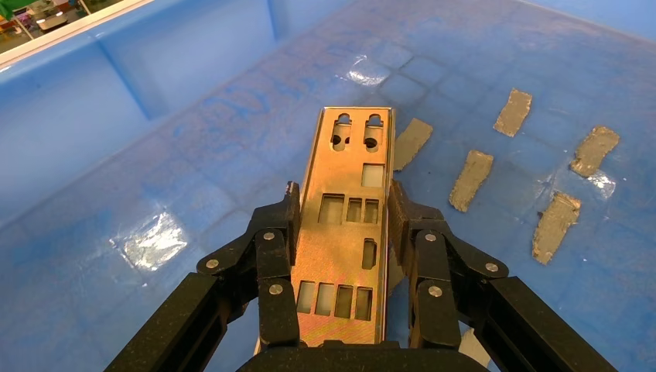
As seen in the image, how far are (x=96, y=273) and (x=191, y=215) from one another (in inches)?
2.69

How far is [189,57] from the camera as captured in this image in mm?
296

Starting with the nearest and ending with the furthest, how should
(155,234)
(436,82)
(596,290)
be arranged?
(596,290) → (155,234) → (436,82)

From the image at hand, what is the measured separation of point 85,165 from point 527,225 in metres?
0.325

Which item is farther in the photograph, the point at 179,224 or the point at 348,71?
the point at 348,71

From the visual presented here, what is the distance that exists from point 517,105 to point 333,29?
0.190 meters

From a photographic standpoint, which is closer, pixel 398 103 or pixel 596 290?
pixel 596 290

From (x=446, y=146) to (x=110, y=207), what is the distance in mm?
252

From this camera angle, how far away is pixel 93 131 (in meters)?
0.277

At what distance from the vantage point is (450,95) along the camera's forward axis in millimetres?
276

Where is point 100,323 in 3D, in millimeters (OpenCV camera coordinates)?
(-139, 81, 202)

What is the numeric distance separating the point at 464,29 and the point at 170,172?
297 millimetres

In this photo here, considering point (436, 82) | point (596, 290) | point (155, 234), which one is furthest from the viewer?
point (436, 82)

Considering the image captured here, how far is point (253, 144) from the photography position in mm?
267

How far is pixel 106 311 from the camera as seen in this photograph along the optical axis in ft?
0.675

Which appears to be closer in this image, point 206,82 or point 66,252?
point 66,252

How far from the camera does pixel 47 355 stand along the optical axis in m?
0.191

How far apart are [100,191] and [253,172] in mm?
118

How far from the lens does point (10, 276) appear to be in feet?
0.736

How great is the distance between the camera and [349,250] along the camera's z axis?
0.546 ft

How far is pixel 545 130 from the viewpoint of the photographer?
0.250 metres

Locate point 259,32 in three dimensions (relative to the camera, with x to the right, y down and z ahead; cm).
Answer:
(-6.7, -15.3, 32.5)

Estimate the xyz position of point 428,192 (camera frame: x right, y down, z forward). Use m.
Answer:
(0.069, 0.002, 0.232)
